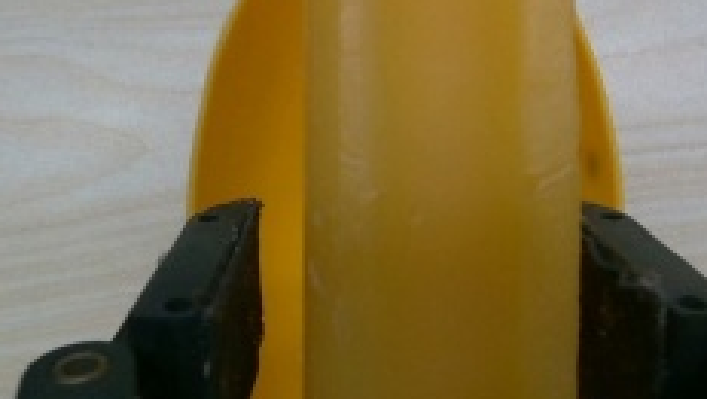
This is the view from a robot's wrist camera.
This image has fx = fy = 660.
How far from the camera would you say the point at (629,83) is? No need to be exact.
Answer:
0.18 meters
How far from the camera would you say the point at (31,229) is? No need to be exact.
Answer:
0.18 meters
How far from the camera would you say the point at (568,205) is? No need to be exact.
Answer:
0.07 meters
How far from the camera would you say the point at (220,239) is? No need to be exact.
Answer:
0.09 meters
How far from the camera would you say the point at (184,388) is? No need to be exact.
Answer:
0.07 meters
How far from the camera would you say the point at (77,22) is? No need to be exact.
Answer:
0.18 meters
